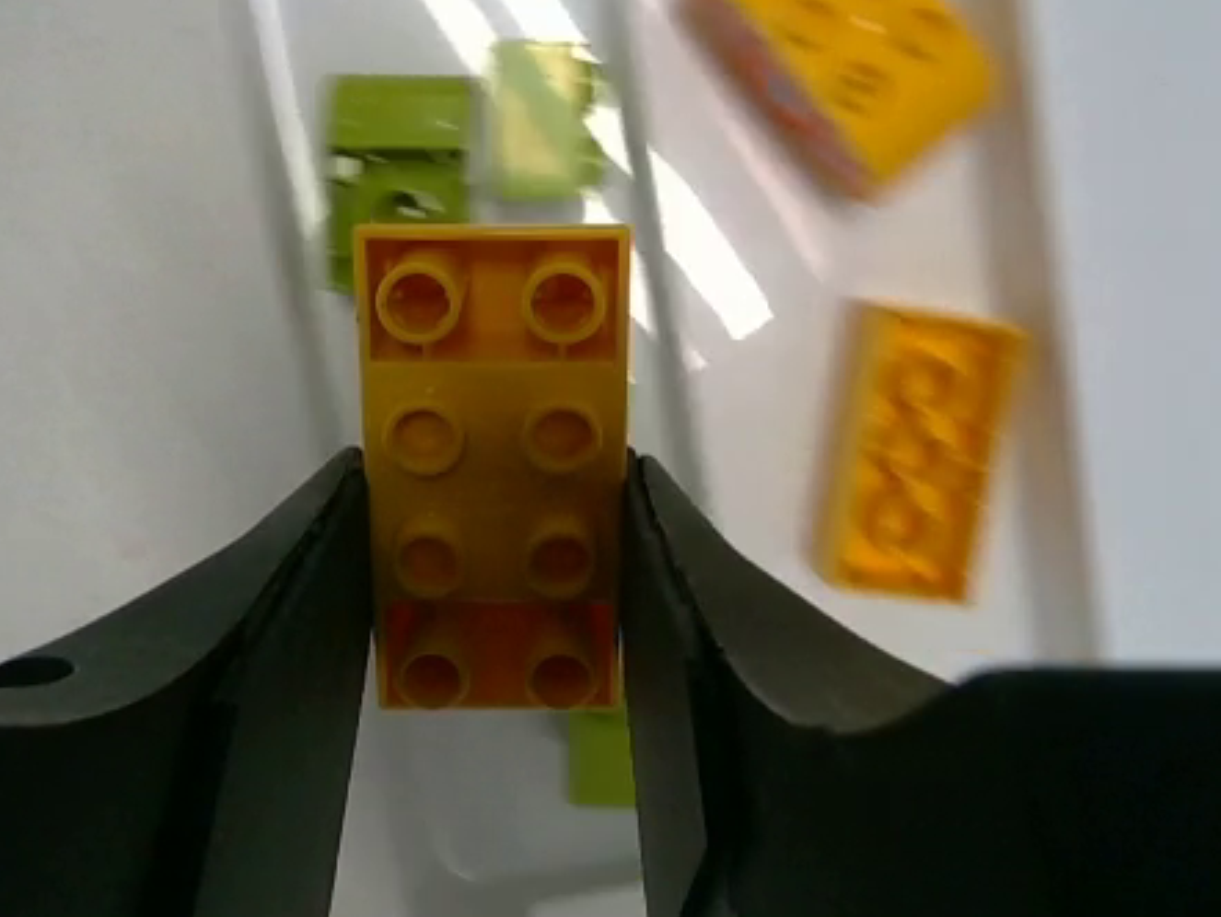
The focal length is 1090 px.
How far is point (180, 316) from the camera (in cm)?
25.3
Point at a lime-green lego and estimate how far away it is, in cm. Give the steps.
Position in the image: (396, 131)
Opposite edges: (330, 183), (468, 183)
Apparent span = 468 - 330 = 138 px
Actual span: about 2.9 cm
Distance from the camera = focal length * actual span / apparent span = 1090 * 2.9 / 138 = 22.9 cm
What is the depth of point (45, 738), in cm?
4.7
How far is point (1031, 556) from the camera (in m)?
0.262
